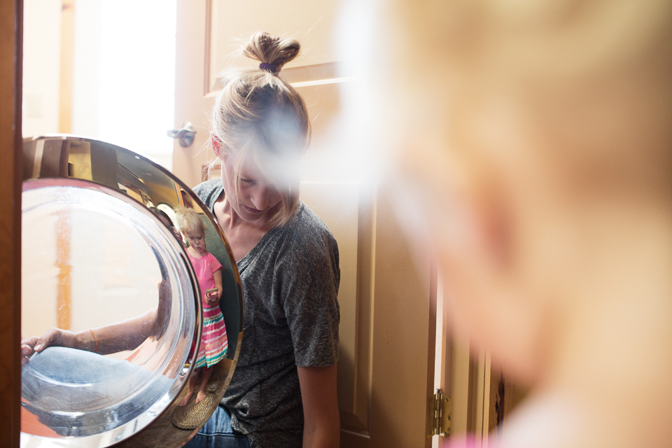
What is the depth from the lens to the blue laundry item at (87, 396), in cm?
62.3
